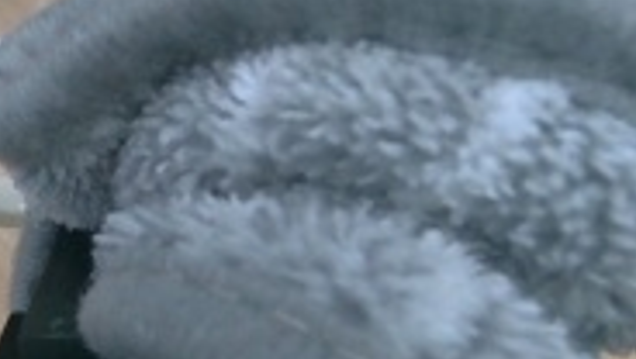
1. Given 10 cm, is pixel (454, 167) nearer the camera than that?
Yes
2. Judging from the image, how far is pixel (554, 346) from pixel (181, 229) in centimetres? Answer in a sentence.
The segment joining pixel (554, 346) and pixel (181, 229) has a length of 3.2 cm.
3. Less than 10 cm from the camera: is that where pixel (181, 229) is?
Yes
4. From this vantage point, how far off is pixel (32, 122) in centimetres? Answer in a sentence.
From the look of it, pixel (32, 122) is 7.3 cm from the camera.
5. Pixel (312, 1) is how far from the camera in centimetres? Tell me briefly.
Pixel (312, 1) is at a depth of 6.6 cm.
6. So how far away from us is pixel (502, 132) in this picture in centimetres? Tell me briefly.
Measured from the camera, pixel (502, 132) is 6.5 cm away.
